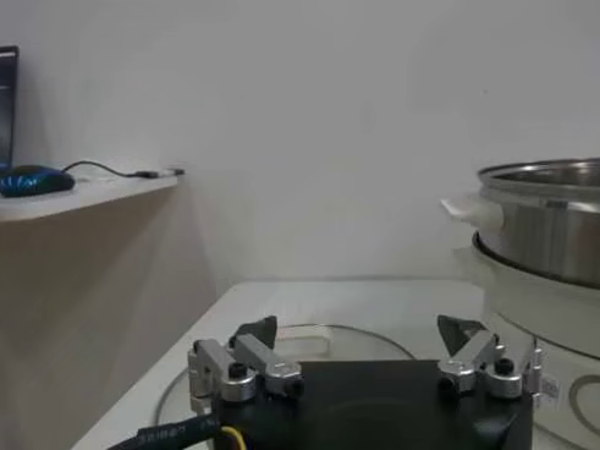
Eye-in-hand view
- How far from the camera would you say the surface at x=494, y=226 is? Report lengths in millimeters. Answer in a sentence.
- The distance between the lens and the surface at x=494, y=226 is 332mm.
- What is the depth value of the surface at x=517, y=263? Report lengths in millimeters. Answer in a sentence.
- The surface at x=517, y=263 sits 317mm from the camera.
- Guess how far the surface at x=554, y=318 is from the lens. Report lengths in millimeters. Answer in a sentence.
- Measured from the camera, the surface at x=554, y=318 is 292mm away.
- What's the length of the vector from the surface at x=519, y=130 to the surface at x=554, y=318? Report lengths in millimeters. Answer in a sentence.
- The straight-line distance between the surface at x=519, y=130 and the surface at x=554, y=318 is 460mm.
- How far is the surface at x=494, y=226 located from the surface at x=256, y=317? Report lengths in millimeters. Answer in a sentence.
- Measured point to point, the surface at x=494, y=226 and the surface at x=256, y=317 are 403mm apart.
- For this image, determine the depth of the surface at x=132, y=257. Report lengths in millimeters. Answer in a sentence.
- The picture puts the surface at x=132, y=257 at a depth of 825mm.
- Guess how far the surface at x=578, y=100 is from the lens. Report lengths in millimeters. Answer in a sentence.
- Relative to the camera, the surface at x=578, y=100 sits at a depth of 620mm.
